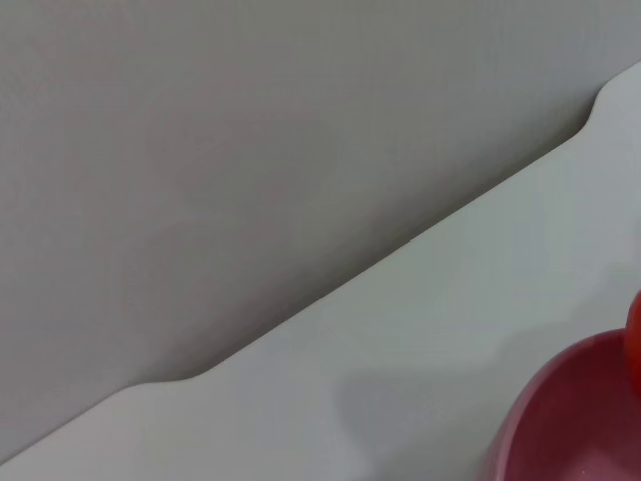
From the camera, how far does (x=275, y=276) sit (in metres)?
0.406

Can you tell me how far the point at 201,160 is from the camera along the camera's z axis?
313 mm

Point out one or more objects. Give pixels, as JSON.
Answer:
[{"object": "bowl", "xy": [571, 416]}, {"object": "orange", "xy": [635, 329]}]

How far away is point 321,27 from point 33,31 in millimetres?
130

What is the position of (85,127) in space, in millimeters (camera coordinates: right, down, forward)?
(-100, -51, 270)

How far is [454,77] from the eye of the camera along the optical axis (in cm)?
37.1

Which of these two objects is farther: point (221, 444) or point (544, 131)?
point (544, 131)

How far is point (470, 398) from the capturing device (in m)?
0.340

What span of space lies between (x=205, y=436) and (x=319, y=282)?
0.131 metres

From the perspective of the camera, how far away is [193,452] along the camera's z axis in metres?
0.361

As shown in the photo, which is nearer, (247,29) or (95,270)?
(247,29)

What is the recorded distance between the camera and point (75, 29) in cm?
24.1

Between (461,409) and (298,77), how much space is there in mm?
199

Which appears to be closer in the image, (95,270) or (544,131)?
(95,270)

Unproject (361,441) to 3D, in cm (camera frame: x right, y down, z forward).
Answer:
(2.6, 11.0, 34.0)

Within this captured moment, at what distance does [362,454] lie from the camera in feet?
1.101

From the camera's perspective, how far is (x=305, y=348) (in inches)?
15.16

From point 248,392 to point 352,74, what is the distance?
0.649 feet
